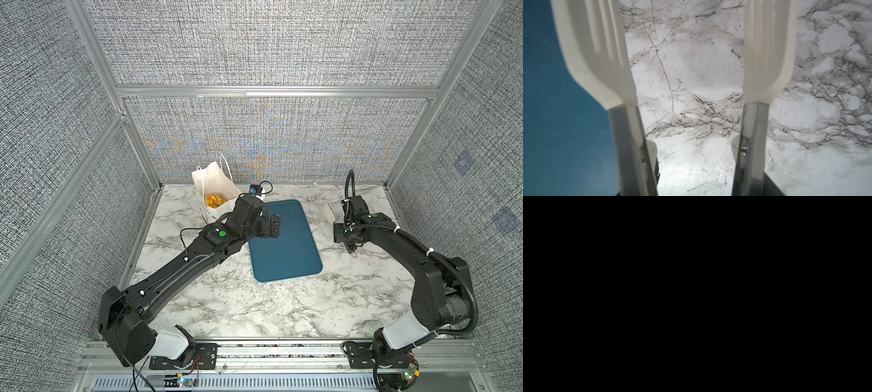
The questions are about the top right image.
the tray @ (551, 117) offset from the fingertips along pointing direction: 7.7 centimetres
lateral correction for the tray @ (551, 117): Left
